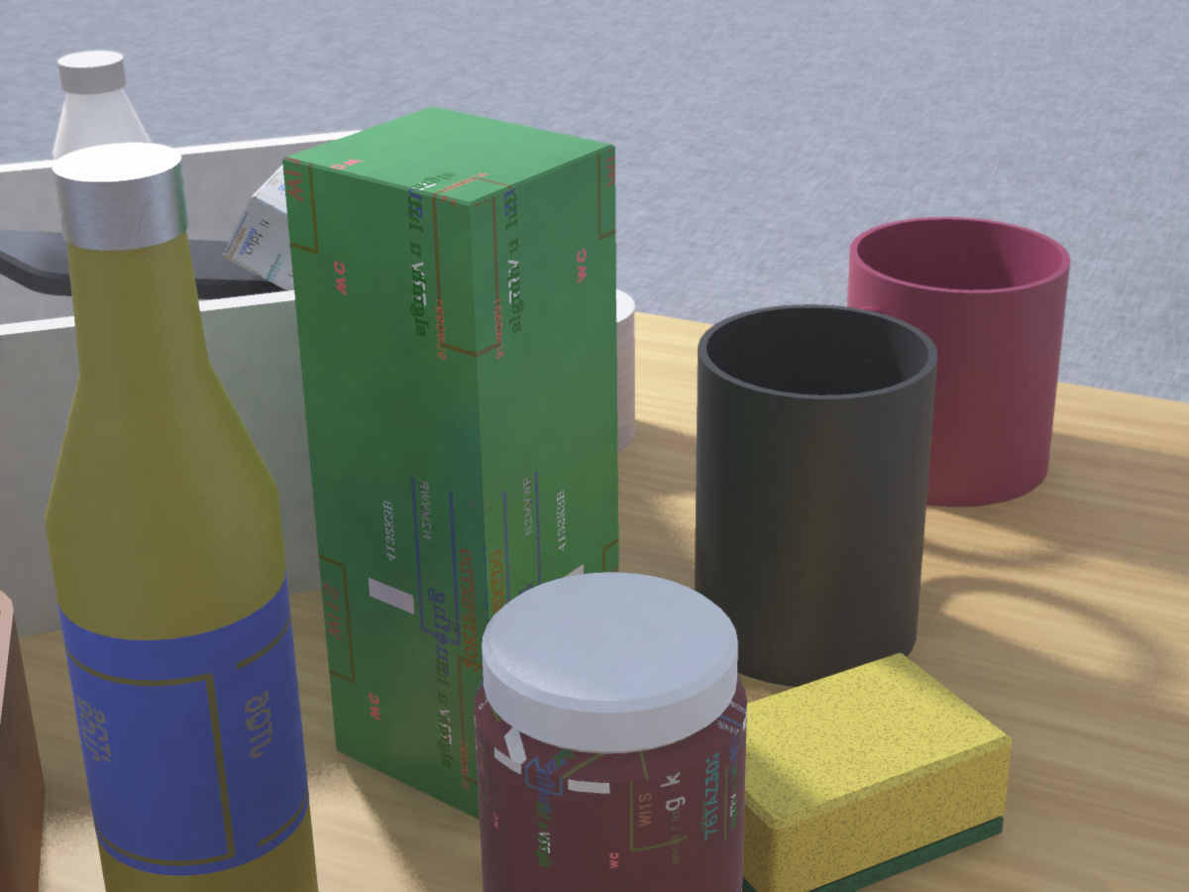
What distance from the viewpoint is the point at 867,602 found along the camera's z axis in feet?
2.09

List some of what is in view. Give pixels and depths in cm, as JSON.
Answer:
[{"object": "jar", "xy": [610, 740], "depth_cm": 43.4}]

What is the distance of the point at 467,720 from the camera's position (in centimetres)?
56.9

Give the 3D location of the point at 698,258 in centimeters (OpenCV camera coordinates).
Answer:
(17.0, -30.8, 303.2)

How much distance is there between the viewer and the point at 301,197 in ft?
1.73

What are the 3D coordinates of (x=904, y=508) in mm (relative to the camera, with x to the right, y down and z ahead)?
(106, 21, 630)

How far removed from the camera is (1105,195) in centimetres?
328.7

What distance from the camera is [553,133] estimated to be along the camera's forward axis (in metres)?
0.54

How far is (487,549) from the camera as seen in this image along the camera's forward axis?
535mm

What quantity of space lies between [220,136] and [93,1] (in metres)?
1.33

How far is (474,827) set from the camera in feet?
1.91

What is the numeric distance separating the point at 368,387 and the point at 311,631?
0.572 feet

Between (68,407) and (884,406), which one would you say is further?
(68,407)

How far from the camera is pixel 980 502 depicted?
767 mm

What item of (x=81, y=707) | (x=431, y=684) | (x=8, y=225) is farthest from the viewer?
(x=8, y=225)

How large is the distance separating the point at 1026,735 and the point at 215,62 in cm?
384.4

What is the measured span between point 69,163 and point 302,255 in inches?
4.07

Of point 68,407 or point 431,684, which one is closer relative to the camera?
point 431,684
